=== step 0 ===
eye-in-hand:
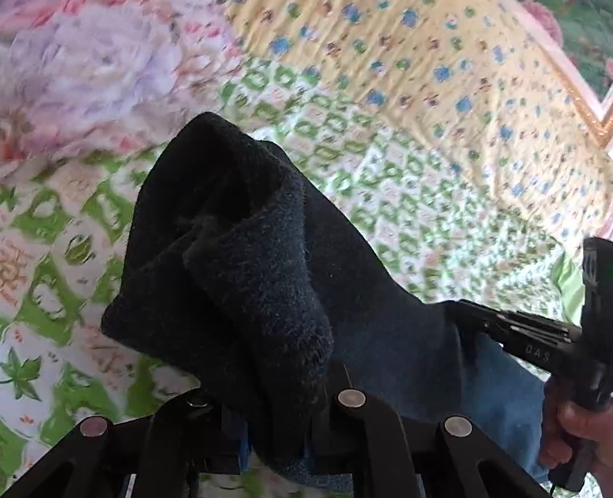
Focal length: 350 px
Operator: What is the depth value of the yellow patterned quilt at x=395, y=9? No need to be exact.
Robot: Roughly 487 mm
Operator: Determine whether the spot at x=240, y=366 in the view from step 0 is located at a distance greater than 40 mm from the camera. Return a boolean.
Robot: True
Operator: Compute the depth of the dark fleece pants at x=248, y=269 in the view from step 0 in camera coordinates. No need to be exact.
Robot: Roughly 76 mm
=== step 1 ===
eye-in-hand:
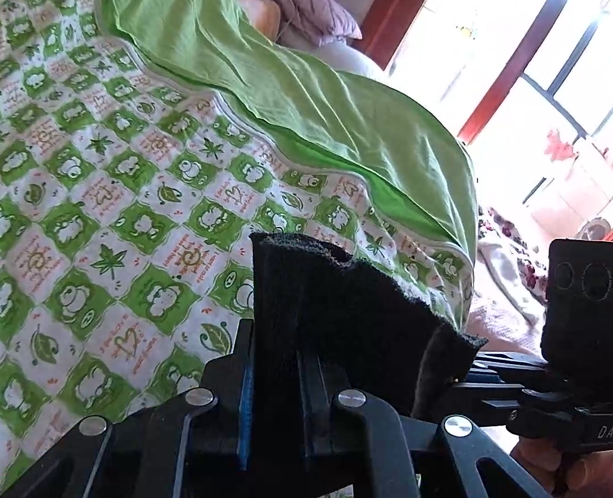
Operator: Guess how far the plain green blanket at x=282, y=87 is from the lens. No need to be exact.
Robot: Roughly 474 mm
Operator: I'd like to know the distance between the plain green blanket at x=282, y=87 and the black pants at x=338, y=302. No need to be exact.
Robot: Roughly 448 mm
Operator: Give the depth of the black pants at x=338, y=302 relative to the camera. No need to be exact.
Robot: Roughly 108 mm
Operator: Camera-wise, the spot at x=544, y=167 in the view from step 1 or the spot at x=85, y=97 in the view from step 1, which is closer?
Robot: The spot at x=85, y=97 in the view from step 1
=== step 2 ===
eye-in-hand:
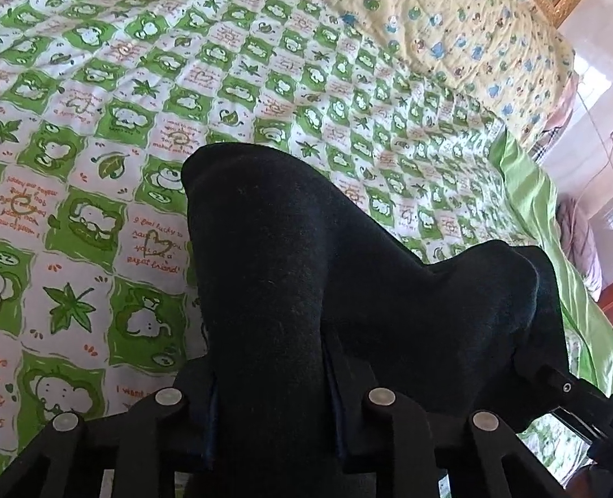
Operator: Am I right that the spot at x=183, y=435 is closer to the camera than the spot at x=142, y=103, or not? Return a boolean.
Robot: True
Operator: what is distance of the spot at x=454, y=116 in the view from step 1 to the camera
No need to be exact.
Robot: Roughly 1874 mm
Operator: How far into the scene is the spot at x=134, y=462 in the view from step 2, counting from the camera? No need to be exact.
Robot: Roughly 53 mm
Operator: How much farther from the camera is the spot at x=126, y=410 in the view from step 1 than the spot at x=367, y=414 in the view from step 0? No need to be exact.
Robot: 101 mm
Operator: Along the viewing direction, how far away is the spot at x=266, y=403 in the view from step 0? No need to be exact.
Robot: Roughly 78 mm
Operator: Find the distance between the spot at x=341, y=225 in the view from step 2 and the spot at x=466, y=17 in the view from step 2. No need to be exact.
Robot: Roughly 649 mm
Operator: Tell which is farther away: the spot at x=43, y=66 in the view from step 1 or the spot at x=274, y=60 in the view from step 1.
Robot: The spot at x=274, y=60 in the view from step 1
